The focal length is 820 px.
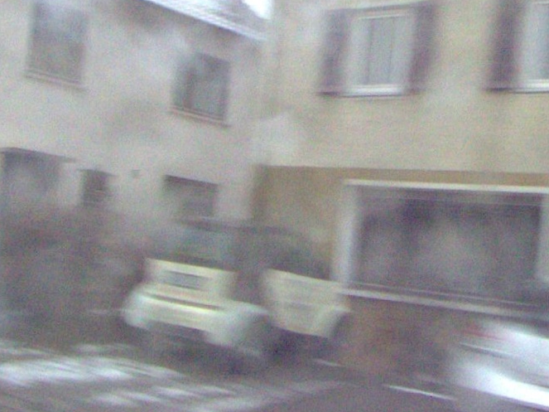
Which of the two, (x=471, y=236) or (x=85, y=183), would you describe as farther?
(x=85, y=183)

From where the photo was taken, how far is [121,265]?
10283 millimetres

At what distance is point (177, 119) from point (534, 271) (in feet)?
32.3

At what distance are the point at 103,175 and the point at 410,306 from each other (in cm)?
885

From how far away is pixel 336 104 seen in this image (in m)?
12.2

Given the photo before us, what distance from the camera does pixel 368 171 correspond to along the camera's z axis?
1171 centimetres

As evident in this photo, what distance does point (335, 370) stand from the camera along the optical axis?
9.48 metres

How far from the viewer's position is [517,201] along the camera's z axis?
10.4 metres

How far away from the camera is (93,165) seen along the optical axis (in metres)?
17.0

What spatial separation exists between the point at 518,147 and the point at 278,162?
3.93m

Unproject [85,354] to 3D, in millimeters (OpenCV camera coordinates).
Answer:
(-1987, 1526, 8832)

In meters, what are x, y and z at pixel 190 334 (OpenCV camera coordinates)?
(-0.87, 1.30, 8.59)

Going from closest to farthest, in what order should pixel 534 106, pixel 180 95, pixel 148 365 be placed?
pixel 148 365 < pixel 534 106 < pixel 180 95

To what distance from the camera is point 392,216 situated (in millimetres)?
12037

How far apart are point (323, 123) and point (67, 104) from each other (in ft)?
21.0

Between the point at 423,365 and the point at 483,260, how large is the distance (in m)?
1.54

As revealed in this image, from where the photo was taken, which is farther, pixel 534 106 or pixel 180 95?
pixel 180 95

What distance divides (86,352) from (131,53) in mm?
9579

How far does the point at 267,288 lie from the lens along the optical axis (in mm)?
8666

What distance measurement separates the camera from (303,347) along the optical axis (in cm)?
962

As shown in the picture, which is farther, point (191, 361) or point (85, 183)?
point (85, 183)

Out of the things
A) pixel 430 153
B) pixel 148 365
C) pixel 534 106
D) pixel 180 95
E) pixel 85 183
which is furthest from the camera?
pixel 180 95

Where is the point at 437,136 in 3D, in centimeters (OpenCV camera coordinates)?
(224, -91, 1108)
